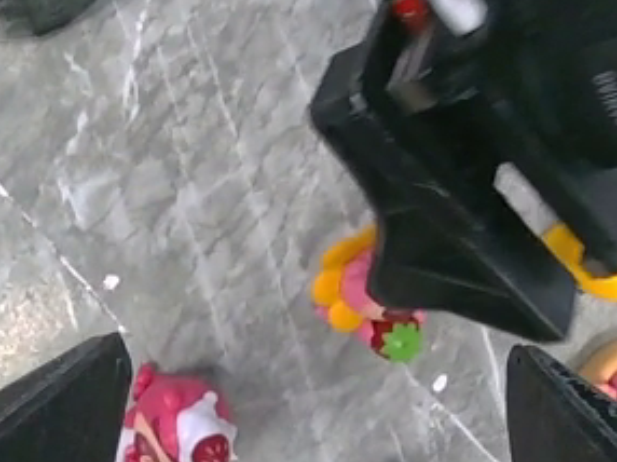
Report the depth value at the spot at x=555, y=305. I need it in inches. 9.1 inches.
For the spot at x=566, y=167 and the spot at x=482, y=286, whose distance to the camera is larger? The spot at x=482, y=286.
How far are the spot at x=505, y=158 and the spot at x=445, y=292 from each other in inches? 2.7 inches.
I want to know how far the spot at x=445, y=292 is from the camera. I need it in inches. 10.2 inches.
